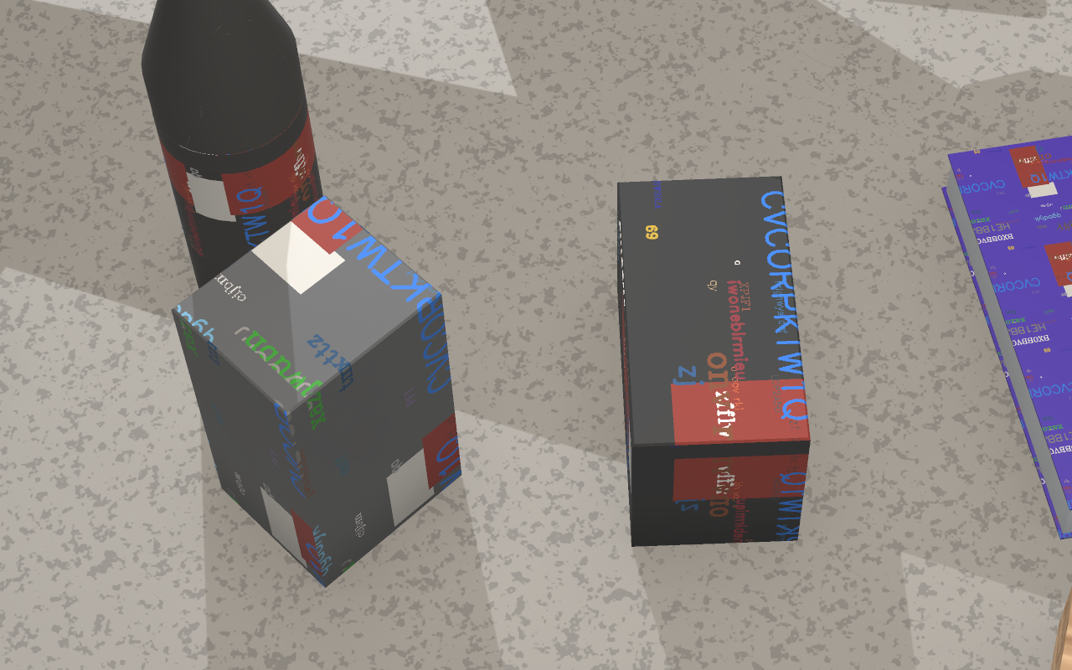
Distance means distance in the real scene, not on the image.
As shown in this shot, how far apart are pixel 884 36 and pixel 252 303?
373 mm

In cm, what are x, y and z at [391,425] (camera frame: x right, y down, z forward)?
(-5.4, 3.4, 86.0)

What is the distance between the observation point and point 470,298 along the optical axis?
0.982m

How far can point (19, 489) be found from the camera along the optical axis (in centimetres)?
93.5

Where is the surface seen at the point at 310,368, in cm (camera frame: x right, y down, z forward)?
(-8.0, 1.2, 81.0)

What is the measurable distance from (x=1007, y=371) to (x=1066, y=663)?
0.162m

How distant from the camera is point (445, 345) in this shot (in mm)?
853

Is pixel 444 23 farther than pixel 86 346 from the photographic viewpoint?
Yes

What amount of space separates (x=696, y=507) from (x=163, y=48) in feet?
0.877

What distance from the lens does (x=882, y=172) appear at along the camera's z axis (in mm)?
1013

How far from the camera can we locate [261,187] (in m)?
0.903

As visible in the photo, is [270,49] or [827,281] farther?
[827,281]

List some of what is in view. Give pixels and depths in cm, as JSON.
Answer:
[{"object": "box", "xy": [710, 363], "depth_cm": 86.7}]

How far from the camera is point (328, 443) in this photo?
2.735ft

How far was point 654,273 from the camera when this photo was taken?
89.1cm

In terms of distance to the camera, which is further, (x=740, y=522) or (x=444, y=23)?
(x=444, y=23)

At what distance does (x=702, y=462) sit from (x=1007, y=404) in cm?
15.8

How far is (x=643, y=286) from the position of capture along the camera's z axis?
0.888 metres
